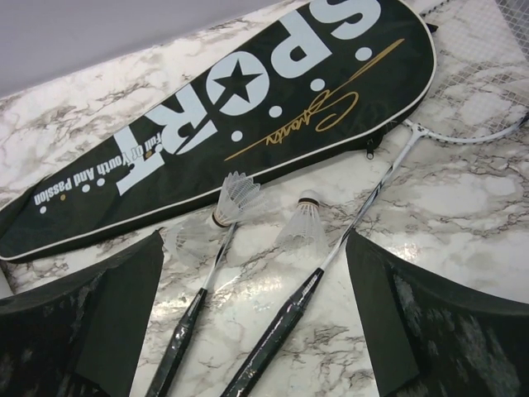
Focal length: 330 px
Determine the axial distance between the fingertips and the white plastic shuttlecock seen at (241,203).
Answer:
approx. 17.0 cm
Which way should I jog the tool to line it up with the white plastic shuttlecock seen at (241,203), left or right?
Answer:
left
